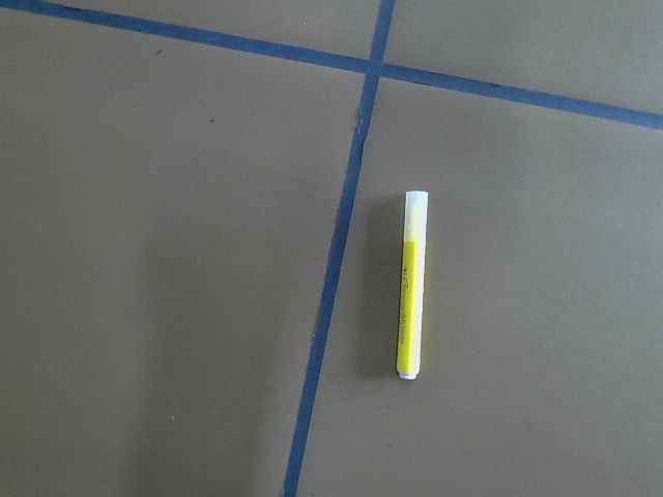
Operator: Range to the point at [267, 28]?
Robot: Around 0.357 meters.
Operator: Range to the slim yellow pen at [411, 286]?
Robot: Around 0.342 meters.
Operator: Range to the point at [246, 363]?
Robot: Around 0.353 meters.
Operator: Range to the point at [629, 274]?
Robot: Around 0.349 meters.
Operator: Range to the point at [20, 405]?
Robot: Around 0.356 meters.
